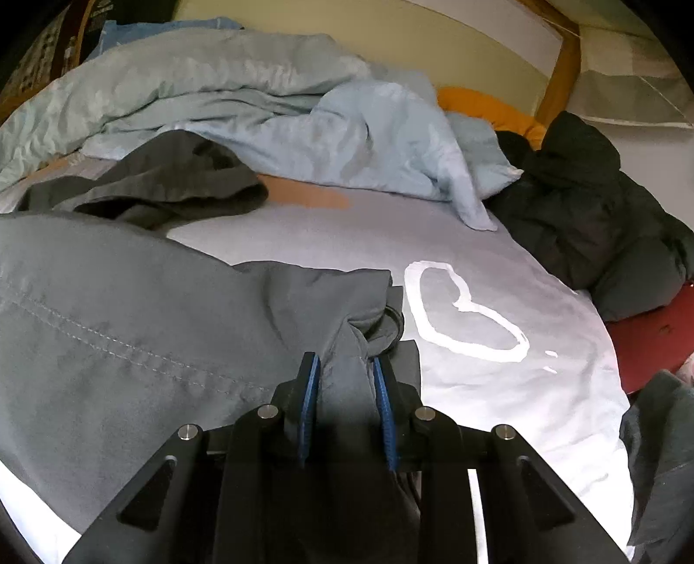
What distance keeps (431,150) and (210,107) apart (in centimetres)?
40.5

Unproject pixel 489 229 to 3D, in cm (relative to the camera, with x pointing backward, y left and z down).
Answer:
(-38.6, -23.0, -8.6)

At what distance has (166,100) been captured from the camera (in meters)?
0.339

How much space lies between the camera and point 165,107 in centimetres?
34.0

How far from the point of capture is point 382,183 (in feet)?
1.224

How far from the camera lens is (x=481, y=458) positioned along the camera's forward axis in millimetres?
60

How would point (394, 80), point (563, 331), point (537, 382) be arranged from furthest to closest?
1. point (394, 80)
2. point (563, 331)
3. point (537, 382)

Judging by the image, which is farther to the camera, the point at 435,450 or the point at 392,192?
the point at 392,192

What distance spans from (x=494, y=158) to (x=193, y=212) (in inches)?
23.55

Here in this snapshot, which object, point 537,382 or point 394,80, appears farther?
point 394,80

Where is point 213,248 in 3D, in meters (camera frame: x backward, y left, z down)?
(-0.199, 0.109, -0.028)

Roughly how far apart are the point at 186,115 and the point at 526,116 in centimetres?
93.0

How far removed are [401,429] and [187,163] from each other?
0.288 meters

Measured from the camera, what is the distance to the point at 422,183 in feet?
1.299

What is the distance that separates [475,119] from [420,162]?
350mm

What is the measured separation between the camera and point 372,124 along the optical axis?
1.274ft

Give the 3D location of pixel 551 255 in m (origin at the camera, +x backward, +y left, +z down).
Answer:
(-0.351, -0.342, -0.048)

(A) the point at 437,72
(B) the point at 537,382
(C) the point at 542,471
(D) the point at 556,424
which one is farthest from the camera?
(A) the point at 437,72

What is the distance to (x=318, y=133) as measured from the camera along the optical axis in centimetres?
34.0

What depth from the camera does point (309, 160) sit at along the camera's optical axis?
13.10 inches

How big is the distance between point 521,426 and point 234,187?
0.314 meters

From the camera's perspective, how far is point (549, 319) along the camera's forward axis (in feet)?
0.801

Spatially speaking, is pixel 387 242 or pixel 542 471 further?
pixel 387 242
